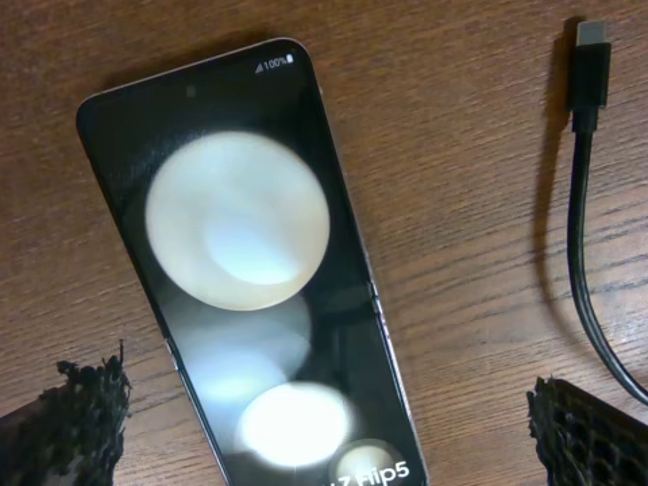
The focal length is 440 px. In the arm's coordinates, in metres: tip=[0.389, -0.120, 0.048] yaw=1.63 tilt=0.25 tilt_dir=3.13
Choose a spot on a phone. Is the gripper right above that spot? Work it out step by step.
Phone: pixel (207, 137)
Spot straight below the gripper: (332, 316)
Offset right in the image ≈ -0.037 m
Offset up in the image ≈ 0.056 m
Image right, in the arm's axes = (cos(yaw), sin(yaw)) = (cos(1.63), sin(1.63)) = (-0.059, 0.998)
Image up, in the arm's axes = (-sin(yaw), cos(yaw)) = (-0.998, -0.059)
Move = offset right × image right + offset up × image up = -0.037 × (-0.059, 0.998) + 0.056 × (-0.998, -0.059) = (-0.054, -0.040) m
New position = tip + move = (0.389, -0.120) + (-0.054, -0.040) = (0.335, -0.160) m
Length of the move = √((-0.054)² + (-0.040)²) = 0.067 m
Lined up (within 0.02 m)? 0.067 ≥ 0.02, so no
